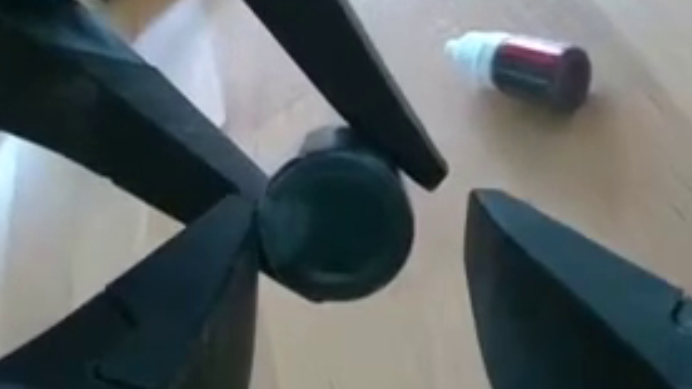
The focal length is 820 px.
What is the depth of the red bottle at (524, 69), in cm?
25.8
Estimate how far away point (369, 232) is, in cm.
10.7
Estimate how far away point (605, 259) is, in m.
0.09
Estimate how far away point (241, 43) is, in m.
0.38
